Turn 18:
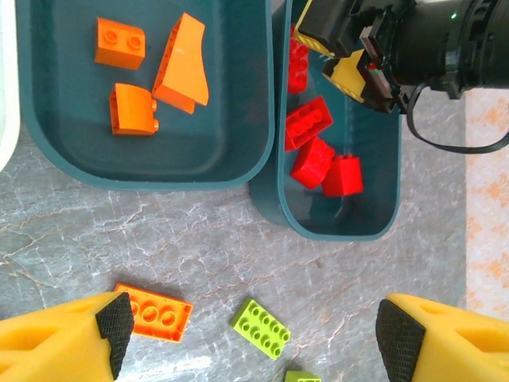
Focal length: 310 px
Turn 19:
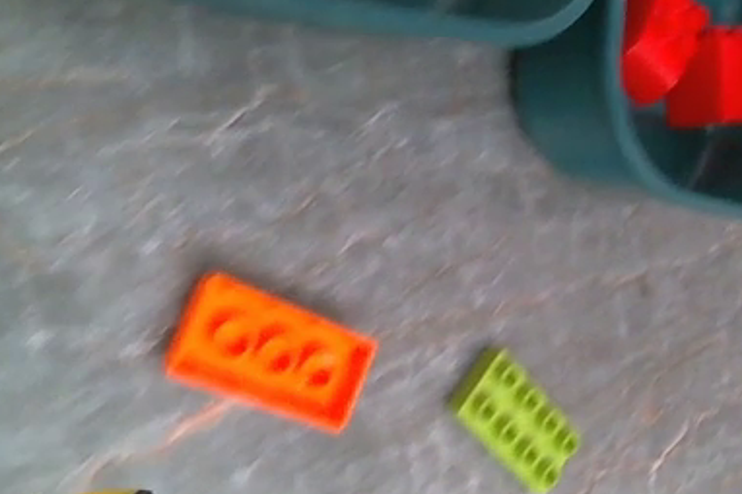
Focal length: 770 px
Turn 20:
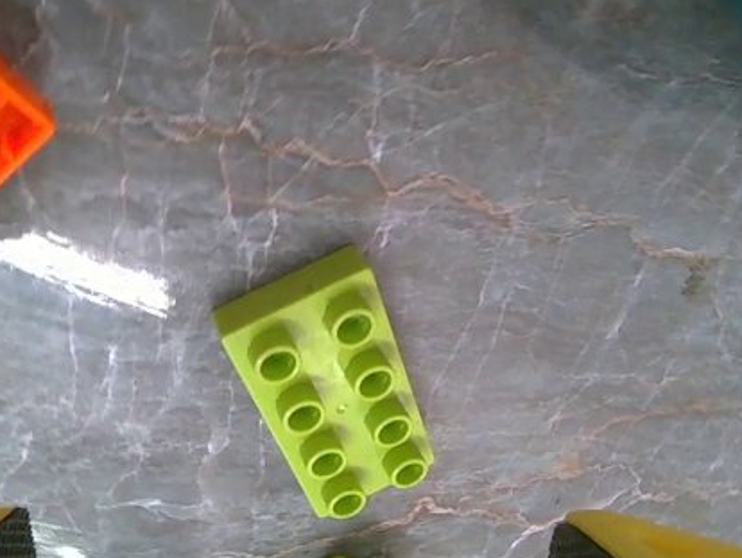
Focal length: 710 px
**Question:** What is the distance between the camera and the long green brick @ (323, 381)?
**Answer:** About 14.6 cm

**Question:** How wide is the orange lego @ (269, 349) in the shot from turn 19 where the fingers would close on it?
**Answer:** About 3.4 cm

